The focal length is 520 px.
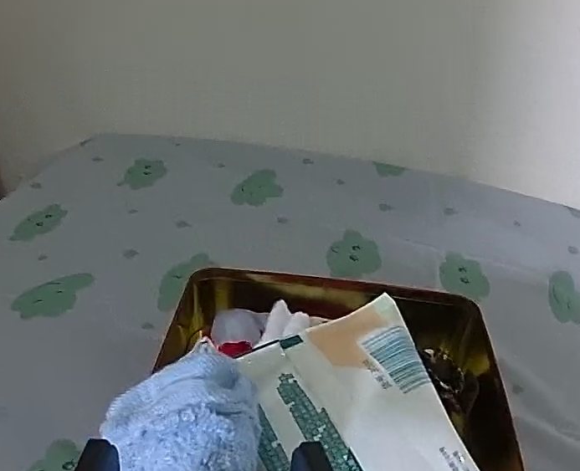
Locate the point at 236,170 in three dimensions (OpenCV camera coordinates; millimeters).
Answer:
(-54, -68, 534)

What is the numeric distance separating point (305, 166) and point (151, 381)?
399 millimetres

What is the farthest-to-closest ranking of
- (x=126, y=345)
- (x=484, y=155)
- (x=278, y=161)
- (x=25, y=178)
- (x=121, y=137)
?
(x=25, y=178), (x=121, y=137), (x=278, y=161), (x=484, y=155), (x=126, y=345)

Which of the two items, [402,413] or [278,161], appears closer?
[402,413]

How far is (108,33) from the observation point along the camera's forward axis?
56.3 cm

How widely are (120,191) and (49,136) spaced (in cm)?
26.2

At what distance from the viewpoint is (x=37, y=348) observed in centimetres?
30.8

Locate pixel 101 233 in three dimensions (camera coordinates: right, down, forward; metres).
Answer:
(-0.164, -0.004, 0.431)

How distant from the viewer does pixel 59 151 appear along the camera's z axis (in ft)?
2.240

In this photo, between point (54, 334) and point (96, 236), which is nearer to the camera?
point (54, 334)

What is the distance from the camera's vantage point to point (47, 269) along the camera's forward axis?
38.4 cm

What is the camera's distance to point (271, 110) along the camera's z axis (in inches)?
22.11

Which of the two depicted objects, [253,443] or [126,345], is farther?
[126,345]

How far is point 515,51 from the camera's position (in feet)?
1.467

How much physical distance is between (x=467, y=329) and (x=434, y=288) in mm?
92

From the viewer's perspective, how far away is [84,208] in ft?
1.542

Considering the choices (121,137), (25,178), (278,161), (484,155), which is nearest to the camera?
(484,155)

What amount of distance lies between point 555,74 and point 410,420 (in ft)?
1.364

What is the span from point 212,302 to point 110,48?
41.7cm

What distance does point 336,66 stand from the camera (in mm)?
514

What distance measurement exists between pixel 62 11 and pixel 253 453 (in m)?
0.605

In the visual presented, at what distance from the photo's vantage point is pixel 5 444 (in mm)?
237

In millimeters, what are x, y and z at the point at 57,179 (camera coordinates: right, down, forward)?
(-251, -68, 523)
